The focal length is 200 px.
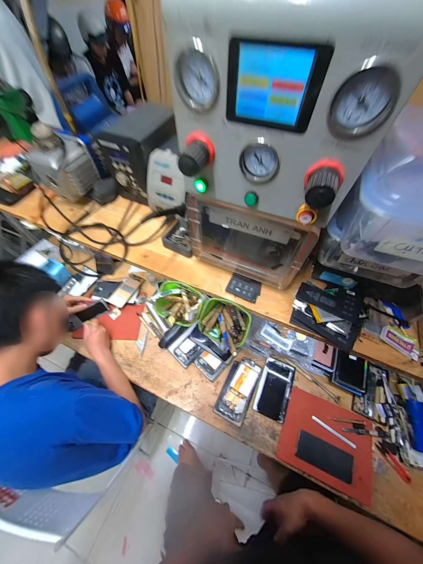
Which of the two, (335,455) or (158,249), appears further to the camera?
(335,455)

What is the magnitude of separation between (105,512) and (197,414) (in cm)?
86.9

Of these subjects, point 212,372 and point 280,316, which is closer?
point 280,316

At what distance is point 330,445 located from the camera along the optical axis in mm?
565

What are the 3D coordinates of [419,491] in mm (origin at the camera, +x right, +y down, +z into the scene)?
(524, 527, 506)

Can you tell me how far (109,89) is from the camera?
5.535ft

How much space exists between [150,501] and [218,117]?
1.496 m

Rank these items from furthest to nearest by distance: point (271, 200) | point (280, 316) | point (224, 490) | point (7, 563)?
point (7, 563) > point (224, 490) > point (280, 316) > point (271, 200)

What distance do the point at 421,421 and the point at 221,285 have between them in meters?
0.663

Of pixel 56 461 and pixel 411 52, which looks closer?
pixel 411 52

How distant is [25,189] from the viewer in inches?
21.68

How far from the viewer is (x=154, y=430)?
1.132 meters

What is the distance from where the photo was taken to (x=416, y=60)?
13.2 cm

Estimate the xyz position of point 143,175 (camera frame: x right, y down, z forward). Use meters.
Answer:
(-0.158, -0.248, 0.466)

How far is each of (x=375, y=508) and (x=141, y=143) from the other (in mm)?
1024

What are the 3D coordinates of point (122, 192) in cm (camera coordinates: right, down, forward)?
(-24.4, -24.4, 54.7)

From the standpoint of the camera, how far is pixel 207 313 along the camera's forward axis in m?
0.460

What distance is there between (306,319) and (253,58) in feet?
1.179

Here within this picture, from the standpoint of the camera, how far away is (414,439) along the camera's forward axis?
21.89 inches

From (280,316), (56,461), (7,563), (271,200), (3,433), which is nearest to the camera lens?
(271,200)

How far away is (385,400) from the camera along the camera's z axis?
61.3 cm

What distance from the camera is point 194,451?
1.080m

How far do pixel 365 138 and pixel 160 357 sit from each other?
0.743m
